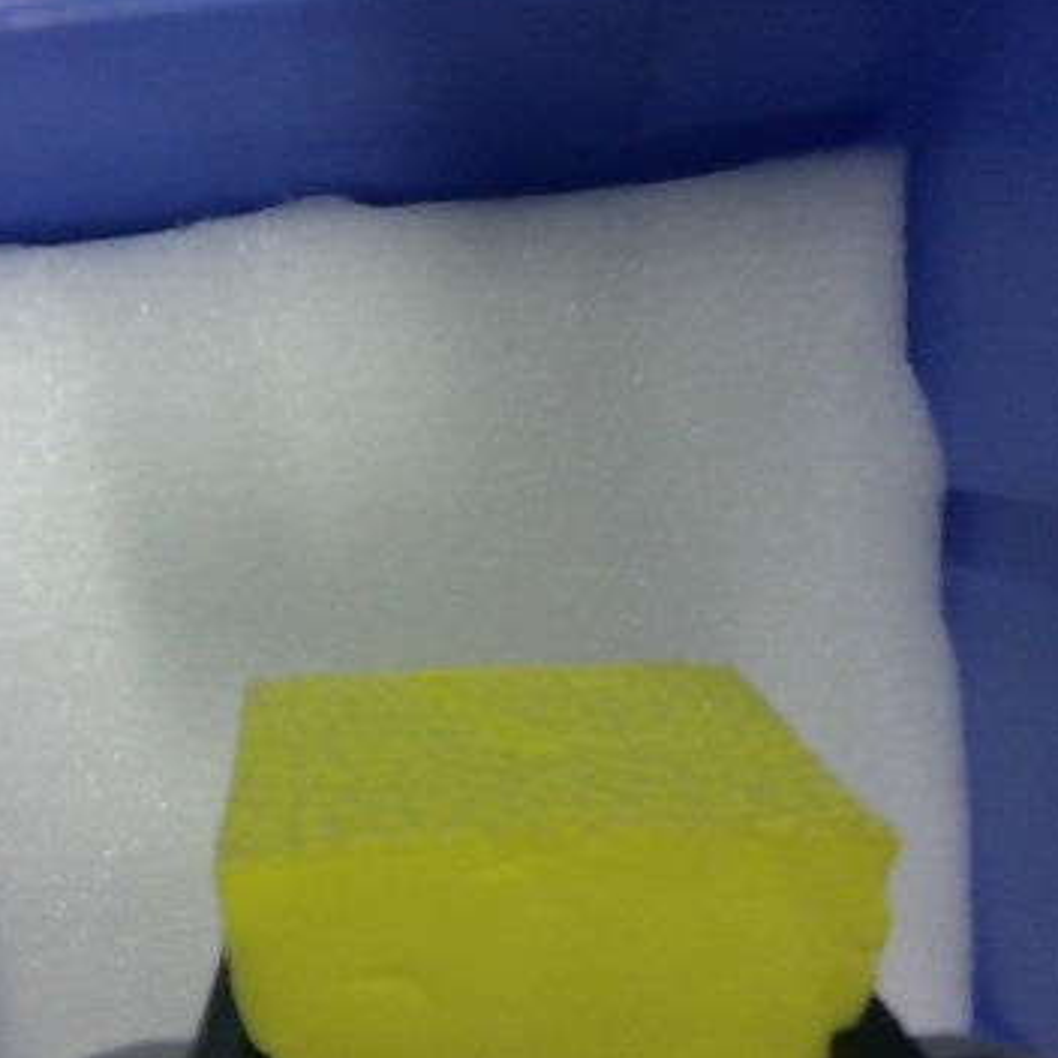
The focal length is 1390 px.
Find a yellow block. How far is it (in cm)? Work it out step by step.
Location: (554, 933)
Edge pixels: (220, 925), (894, 925)
Apparent span = 894 - 220 = 674 px
Real span ≈ 6.2 cm
Distance from the camera = focal length · real span / apparent span = 1390 · 6.2 / 674 = 12.8 cm
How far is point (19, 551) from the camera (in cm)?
20.0
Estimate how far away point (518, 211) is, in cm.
20.1
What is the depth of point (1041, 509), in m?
0.182
